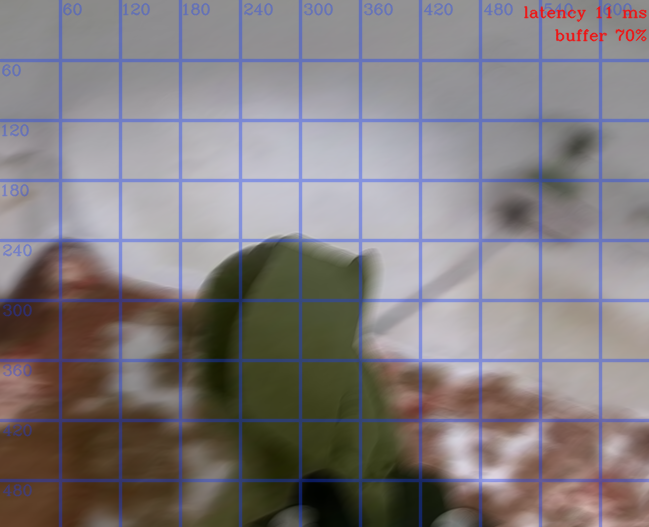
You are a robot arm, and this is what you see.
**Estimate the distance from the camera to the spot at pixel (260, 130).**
70.6 centimeters

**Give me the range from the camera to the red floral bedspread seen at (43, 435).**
45.2 centimeters

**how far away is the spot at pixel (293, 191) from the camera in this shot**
74.7 centimeters

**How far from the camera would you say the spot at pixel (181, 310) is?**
74.6 centimeters

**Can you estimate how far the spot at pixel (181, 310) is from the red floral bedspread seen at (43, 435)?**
34.9 centimeters

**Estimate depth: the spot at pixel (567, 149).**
65.6 centimeters

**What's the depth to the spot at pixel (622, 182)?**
66.1 centimeters

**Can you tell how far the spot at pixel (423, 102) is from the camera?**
66.3 centimeters

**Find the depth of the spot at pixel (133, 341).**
65.4 centimeters

